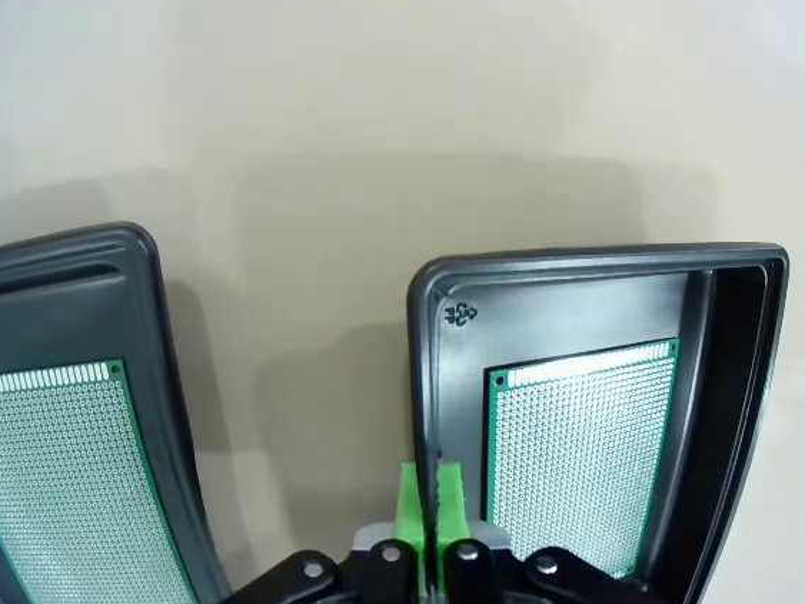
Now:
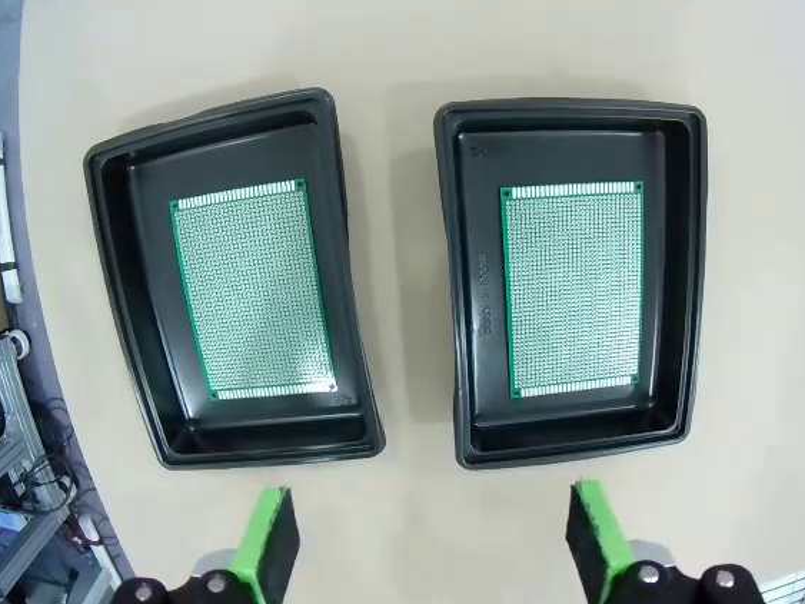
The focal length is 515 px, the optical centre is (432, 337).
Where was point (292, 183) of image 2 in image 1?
[103, 368]
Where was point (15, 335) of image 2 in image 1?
out of view
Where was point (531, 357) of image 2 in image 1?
hidden
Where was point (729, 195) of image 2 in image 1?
hidden
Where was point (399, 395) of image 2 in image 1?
out of view
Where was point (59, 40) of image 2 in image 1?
out of view
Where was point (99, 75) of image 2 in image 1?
out of view
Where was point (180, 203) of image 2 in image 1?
out of view
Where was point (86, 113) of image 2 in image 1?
out of view
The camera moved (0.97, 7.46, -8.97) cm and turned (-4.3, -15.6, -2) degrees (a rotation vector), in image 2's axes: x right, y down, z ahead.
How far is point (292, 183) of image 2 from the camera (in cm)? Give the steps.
Match in image 1: (103, 368)
Lens distortion: too large to triangulate
Estimated depth ≈ 25.2 cm
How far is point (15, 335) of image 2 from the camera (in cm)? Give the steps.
Match in image 1: out of view, so can't triangulate
Estimated depth ≈ 113.0 cm
